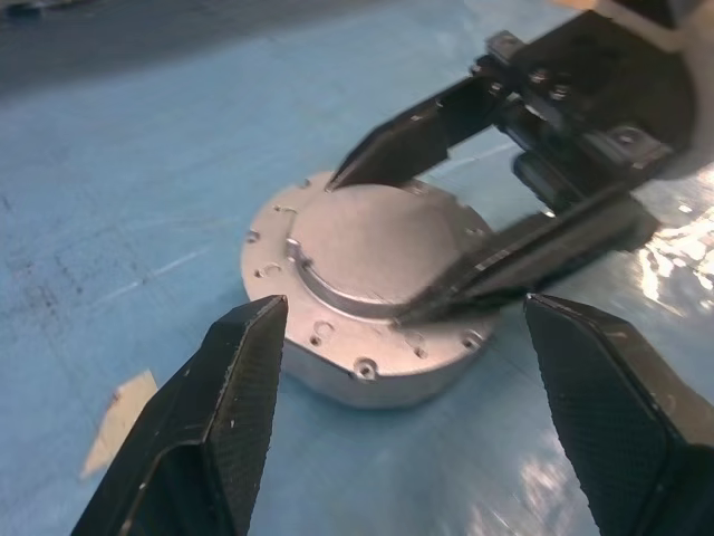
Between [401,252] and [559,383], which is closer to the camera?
[559,383]

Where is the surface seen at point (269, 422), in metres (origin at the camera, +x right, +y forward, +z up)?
(-0.018, 0.088, -0.030)

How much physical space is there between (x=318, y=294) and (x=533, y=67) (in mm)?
99

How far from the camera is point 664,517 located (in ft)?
0.201

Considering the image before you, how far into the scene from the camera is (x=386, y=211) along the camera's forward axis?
0.157 m

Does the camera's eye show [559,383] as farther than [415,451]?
No

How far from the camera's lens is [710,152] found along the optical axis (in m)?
0.126

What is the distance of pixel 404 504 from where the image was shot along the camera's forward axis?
137 mm

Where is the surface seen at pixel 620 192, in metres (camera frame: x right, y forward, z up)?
(0.070, 0.116, 0.022)

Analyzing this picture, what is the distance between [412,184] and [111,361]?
0.138m

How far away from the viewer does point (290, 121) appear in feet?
0.996

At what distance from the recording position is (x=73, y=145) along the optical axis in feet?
0.909

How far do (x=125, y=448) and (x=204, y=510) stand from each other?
0.047ft

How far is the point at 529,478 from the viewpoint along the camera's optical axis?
143 mm

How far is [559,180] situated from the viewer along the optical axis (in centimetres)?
13.9

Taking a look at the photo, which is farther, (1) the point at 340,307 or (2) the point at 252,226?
(2) the point at 252,226

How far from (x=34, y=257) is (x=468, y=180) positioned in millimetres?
233

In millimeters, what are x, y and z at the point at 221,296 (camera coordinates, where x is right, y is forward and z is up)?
(-61, 194, -10)

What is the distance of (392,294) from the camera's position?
0.134 meters

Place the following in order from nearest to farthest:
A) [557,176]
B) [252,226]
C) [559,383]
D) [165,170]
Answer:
[559,383] → [557,176] → [252,226] → [165,170]

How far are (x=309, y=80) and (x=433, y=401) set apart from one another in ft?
0.934

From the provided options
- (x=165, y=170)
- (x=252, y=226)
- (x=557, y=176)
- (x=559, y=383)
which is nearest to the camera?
(x=559, y=383)

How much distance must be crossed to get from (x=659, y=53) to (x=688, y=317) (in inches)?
4.98
